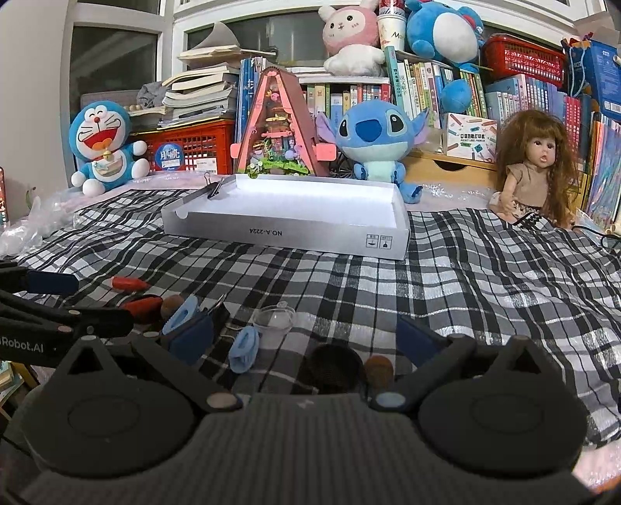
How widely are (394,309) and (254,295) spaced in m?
0.116

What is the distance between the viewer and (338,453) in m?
0.041

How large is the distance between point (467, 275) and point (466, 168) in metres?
0.386

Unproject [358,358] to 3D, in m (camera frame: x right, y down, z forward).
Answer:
(0.030, 0.066, 0.163)

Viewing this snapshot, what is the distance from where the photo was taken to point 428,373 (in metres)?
0.065

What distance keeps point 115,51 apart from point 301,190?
77.1 cm

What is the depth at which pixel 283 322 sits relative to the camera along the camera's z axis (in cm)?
20.8

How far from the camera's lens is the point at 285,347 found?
0.184 m

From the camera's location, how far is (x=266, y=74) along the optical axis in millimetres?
468

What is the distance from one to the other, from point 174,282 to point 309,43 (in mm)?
879

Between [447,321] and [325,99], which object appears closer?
[447,321]

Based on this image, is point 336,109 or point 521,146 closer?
point 521,146

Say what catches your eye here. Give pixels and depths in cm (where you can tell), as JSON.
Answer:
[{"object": "white box", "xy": [287, 232], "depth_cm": 30.6}, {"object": "binder clip", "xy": [213, 189], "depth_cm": 45.5}, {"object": "clear small cup", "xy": [273, 318]}, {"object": "doll", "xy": [534, 171], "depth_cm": 41.0}]

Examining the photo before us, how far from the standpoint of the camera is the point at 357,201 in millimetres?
468

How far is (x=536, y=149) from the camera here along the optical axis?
384mm

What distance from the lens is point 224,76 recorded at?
562 millimetres

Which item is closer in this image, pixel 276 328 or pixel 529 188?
pixel 276 328

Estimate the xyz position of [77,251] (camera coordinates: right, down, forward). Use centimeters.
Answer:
(-28.3, 0.5, 27.4)
